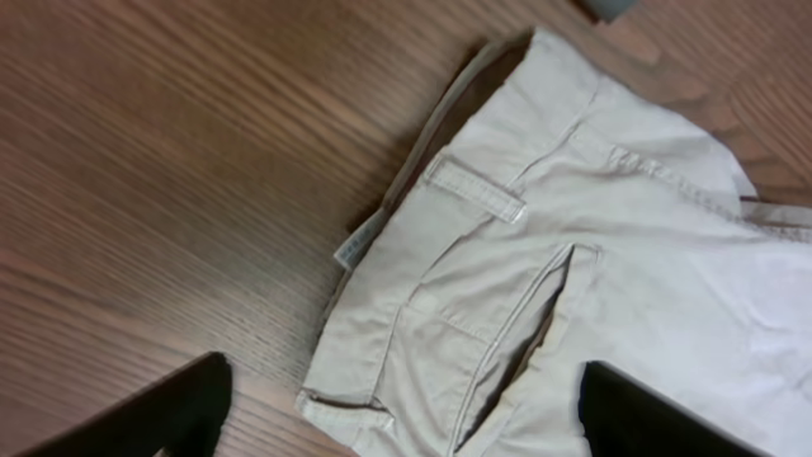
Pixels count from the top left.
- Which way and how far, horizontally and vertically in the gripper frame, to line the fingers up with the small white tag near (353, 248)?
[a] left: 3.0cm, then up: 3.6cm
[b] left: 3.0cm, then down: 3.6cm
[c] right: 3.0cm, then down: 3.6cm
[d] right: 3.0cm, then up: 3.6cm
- b
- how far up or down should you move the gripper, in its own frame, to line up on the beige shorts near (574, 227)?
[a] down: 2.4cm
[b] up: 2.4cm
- a
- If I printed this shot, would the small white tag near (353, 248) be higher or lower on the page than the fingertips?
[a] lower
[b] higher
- b
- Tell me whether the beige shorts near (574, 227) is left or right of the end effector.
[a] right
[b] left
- a
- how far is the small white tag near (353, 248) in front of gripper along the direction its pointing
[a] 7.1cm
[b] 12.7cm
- b
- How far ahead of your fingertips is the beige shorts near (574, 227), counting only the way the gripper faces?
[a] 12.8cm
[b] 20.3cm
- a
